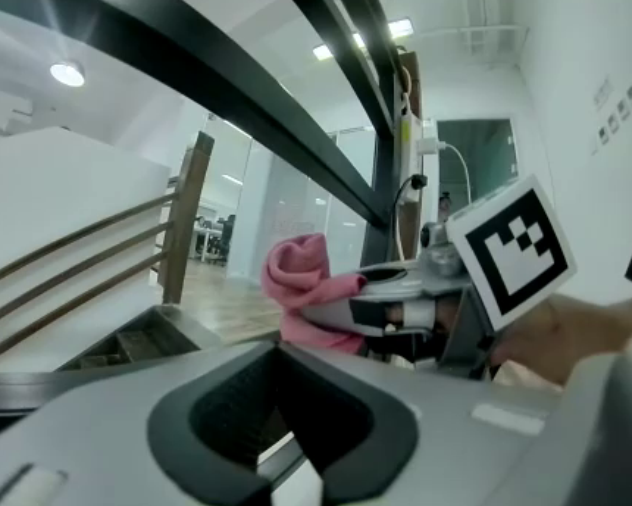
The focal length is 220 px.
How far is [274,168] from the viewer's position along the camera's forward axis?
324.0cm

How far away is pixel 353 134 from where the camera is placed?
103.83 inches

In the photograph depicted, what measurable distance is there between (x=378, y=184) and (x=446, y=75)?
117.15 inches

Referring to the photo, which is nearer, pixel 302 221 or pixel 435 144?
pixel 435 144

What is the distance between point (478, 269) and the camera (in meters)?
0.109

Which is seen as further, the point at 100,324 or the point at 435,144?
the point at 100,324

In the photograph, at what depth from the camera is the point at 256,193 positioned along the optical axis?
3.119 meters

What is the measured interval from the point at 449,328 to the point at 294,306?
0.107 m

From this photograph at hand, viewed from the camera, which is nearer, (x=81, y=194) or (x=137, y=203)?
(x=81, y=194)

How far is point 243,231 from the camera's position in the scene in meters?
3.003

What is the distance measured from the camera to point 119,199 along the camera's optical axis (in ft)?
3.056

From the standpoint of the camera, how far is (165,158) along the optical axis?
1935mm

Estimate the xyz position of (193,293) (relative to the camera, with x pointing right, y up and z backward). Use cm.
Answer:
(-101.6, -35.7, -166.3)

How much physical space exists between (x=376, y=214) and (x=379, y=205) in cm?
2.1

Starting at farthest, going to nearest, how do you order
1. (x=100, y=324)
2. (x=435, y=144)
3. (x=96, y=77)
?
(x=96, y=77)
(x=100, y=324)
(x=435, y=144)

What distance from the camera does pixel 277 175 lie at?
126.20 inches

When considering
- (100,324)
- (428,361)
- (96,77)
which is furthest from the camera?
(96,77)

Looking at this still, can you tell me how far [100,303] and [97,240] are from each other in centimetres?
36.4

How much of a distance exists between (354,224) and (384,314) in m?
2.498

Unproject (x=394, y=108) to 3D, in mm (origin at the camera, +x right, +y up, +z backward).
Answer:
(167, 284, -390)

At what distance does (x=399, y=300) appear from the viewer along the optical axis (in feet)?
0.476

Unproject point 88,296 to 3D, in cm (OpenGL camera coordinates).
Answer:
(-120.4, -26.6, -81.1)

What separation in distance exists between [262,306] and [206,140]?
1.368 meters
